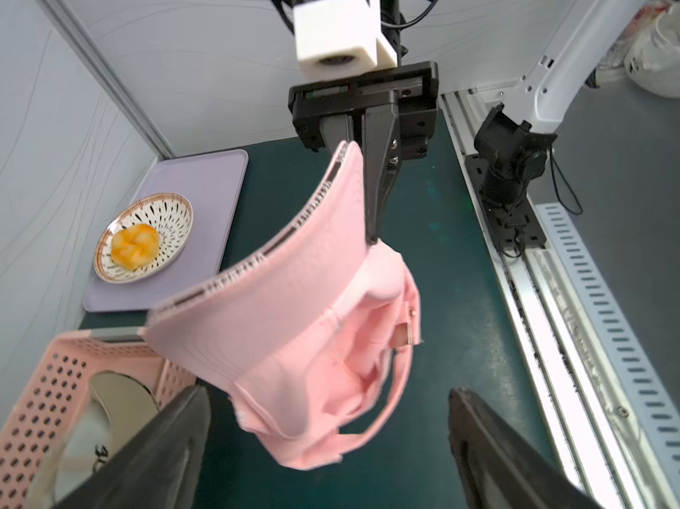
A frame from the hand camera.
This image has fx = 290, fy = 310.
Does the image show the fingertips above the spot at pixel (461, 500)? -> Yes.
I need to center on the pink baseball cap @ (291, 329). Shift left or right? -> Looks like left.
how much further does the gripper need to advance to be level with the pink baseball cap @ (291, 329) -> It's 4.9 centimeters.
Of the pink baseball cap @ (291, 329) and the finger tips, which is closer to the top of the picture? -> The pink baseball cap @ (291, 329) is closer to the top edge than the finger tips.
